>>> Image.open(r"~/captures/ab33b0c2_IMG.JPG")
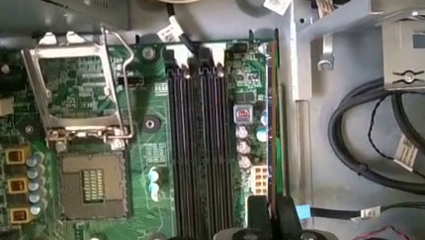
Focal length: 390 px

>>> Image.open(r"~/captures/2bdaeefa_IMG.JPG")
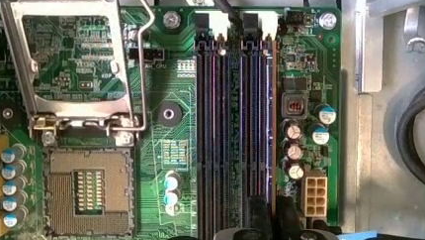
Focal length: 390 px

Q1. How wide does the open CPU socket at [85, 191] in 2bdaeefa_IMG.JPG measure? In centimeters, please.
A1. approximately 4.0 cm

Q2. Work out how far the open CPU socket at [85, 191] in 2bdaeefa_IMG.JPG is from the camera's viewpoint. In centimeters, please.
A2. approximately 18.2 cm

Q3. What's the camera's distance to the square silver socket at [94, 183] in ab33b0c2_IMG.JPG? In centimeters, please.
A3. approximately 24.1 cm

